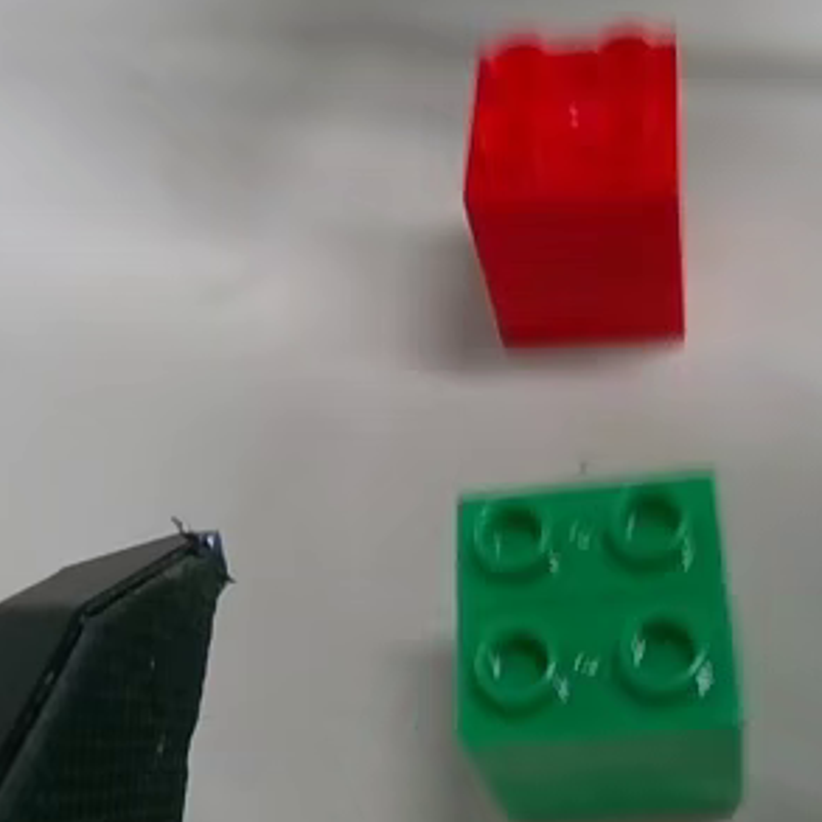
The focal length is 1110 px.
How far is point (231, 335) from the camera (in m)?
0.186
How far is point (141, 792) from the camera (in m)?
0.081
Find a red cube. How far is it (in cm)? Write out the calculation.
Pixel: (573, 194)
Edge pixels: (568, 47), (576, 344)
Span in the image = √((576 − 568)² + (344 − 47)²) = 297 px
Physical span ≈ 4.2 cm
Distance from the camera = focal length × physical span ÷ span in the image = 1110 × 4.2 ÷ 297 = 15.7 cm
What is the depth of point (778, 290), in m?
0.173
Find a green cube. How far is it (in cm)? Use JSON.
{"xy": [598, 660], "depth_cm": 11.3}
